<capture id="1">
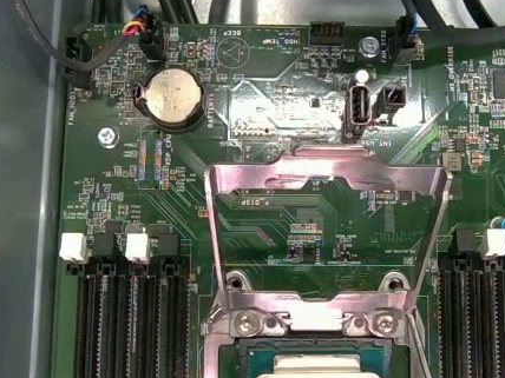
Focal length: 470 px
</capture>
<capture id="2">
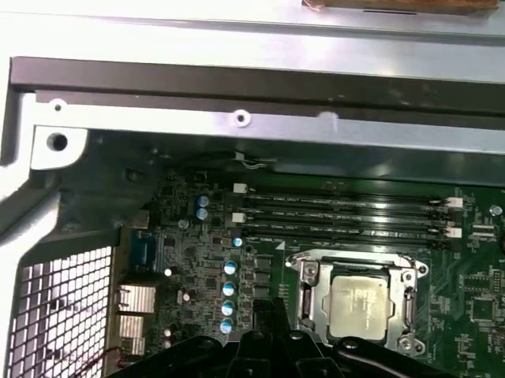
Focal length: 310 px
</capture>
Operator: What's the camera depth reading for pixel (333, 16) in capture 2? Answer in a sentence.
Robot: It's roughly 25.8 cm from the lens.
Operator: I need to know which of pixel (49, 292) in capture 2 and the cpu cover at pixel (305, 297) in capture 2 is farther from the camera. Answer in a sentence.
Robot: The cpu cover at pixel (305, 297) in capture 2 is further away.
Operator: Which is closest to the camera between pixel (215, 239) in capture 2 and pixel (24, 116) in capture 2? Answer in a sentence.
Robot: Pixel (24, 116) in capture 2 is nearer the lens.
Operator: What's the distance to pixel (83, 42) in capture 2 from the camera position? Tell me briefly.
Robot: Maybe 26.1 cm.
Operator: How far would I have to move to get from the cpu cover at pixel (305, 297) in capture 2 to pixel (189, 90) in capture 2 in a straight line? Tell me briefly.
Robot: Around 18.1 cm, point to point.
